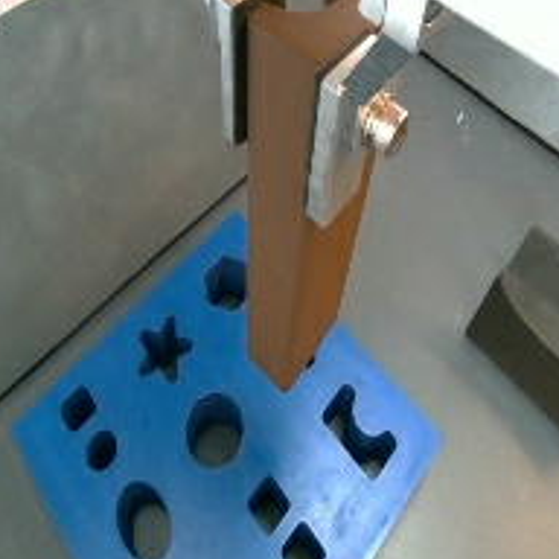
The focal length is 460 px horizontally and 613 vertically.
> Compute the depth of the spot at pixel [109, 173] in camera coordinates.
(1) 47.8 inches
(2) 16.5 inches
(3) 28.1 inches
2
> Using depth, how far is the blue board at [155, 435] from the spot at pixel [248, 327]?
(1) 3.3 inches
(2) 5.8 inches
2
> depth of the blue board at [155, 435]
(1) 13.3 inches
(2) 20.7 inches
1
